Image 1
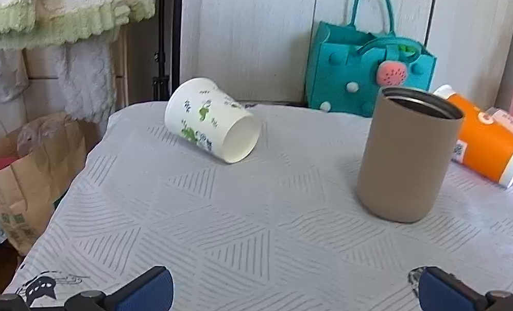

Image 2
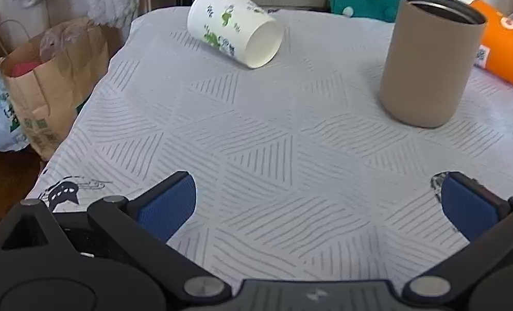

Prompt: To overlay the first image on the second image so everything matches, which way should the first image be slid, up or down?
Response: Up

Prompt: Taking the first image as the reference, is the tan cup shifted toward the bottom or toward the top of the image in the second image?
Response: Toward the top

